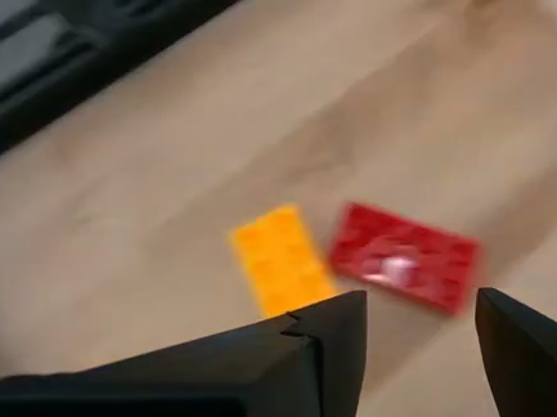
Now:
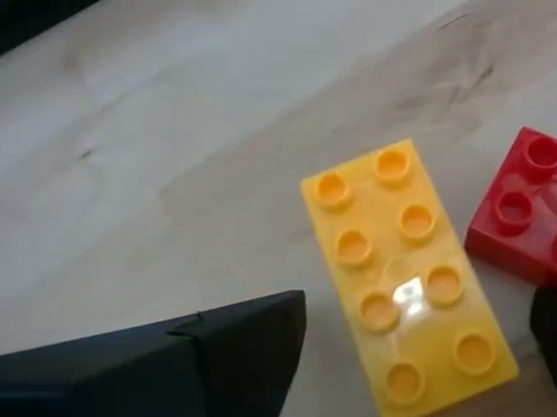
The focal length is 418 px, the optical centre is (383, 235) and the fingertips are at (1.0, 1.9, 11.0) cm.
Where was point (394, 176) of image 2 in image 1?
[284, 227]
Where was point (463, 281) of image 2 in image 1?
[319, 283]
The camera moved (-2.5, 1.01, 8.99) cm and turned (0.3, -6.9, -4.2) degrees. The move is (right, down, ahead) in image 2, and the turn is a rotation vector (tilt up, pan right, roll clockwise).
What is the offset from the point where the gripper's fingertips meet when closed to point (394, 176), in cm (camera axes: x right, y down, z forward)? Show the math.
Same point in image 1: (284, 227)
Lens distortion: small
Without the rotation = (284, 227) rotated by (-0.3, 6.9, 4.2) degrees = (337, 224)
Parallax in x = 337 − 394 = -57 px
Pixels from centre = 337 − 383 = -46 px
Depth = (focal length × move right − pixels from centre × move ahead) / parallax = (418 × (-2.5) − (-46) × 8.99) / (-57) = (-1045 − (-413.54)) / (-57) = -631.46 / (-57) = 11.1 cm
Right of the camera = (x − centre x) × depth / focal length = (394 − 383) × 11.1 / 418 = 0.3 cm
Down from the camera = (y − centre y) × depth / focal length = (176 − 235) × 11.1 / 418 = -1.6 cm
Offset = (right, down, depth) − fingertips = (0.3, -1.6, 11.1) − (1.0, 1.9, 11.0) = (-0.7, -3.5, 0.1) cm
Between the fingers? no
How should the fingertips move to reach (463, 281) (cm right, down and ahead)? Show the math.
Same point in image 1: (319, 283)
Lens distortion: small
Without the rotation = (319, 283) rotated by (-0.3, 6.9, 4.2) degrees = (366, 282)
Parallax in x = 366 − 463 = -97 px
Pixels from centre = 366 − 383 = -17 px
Depth = (focal length × move right − pixels from centre × move ahead) / parallax = (418 × (-2.5) − (-17) × 8.99) / (-97) = (-1045 − (-152.83)) / (-97) = -892.17 / (-97) = 9.2 cm
Right of the camera = (x − centre x) × depth / focal length = (463 − 383) × 9.2 / 418 = 1.8 cm
Down from the camera = (y − centre y) × depth / focal length = (281 − 235) × 9.2 / 418 = 1.0 cm
Offset = (right, down, depth) − fingertips = (1.8, 1.0, 9.2) − (1.0, 1.9, 11.0) = (0.8, -0.9, -1.8) cm
Between the fingers? maybe
